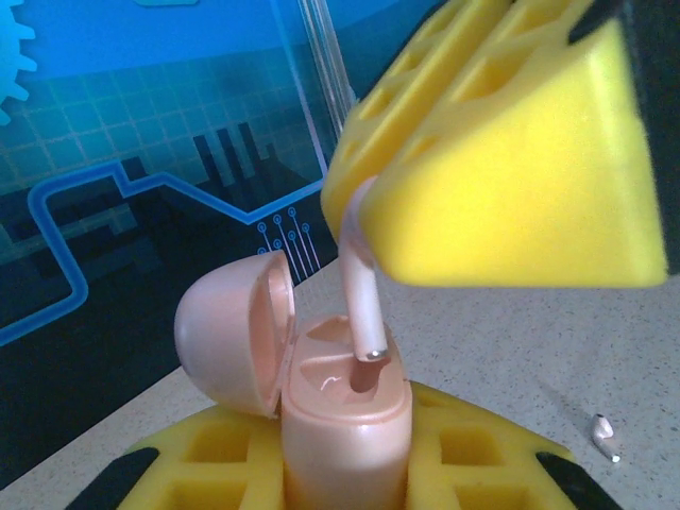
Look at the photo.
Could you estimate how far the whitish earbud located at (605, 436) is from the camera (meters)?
It's roughly 0.289 m from the lens.
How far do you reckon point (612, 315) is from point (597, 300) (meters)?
Close to 0.032 m.
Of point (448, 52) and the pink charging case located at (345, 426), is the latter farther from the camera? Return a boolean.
False
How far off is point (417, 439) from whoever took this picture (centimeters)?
6.2 cm, roughly.
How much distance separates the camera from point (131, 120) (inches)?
The depth is 21.8 in.
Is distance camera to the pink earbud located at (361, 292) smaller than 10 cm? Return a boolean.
True
